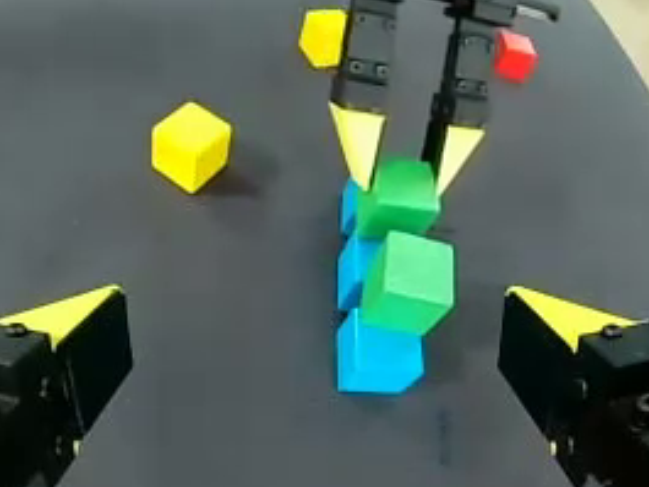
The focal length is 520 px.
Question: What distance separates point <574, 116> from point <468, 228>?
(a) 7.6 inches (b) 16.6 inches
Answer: a

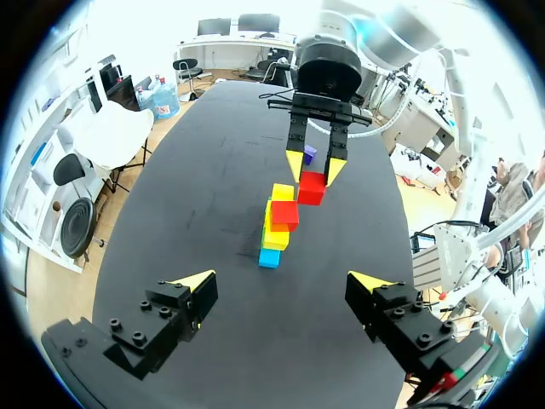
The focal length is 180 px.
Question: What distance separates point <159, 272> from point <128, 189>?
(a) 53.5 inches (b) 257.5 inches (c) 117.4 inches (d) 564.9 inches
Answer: a

